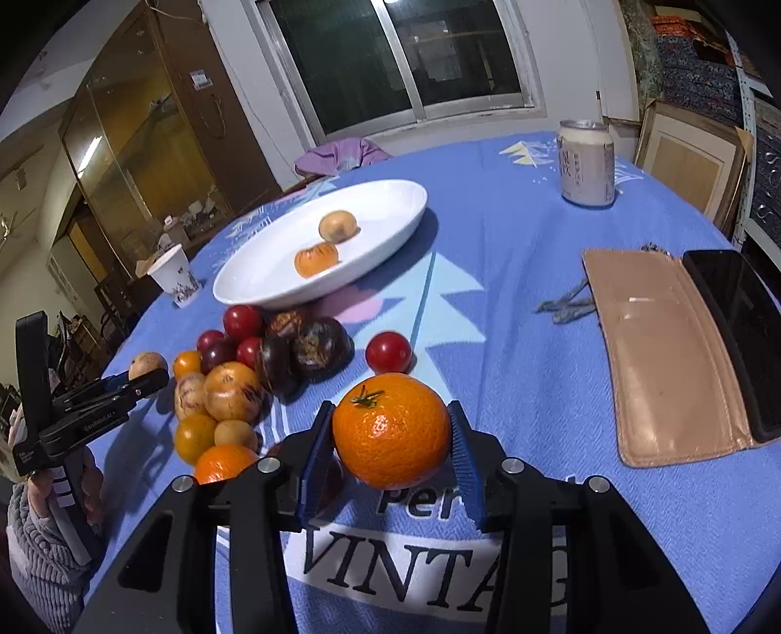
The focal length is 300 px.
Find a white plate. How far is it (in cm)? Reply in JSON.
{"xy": [258, 276], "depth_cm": 33.7}
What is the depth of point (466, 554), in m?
0.095
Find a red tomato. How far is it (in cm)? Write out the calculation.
Position in the image: (389, 353)
Edge pixels: (366, 353), (411, 350)
Apparent span = sqrt((411 - 366)**2 + (353 - 350)**2) = 45 px
True span ~ 2.6 cm
Distance = focal length * true span / apparent span = 300 * 2.6 / 45 = 17.3 cm
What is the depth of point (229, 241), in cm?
55.5
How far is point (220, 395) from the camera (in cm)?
16.7
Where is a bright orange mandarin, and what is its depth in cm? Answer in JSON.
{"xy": [391, 443], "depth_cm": 9.4}
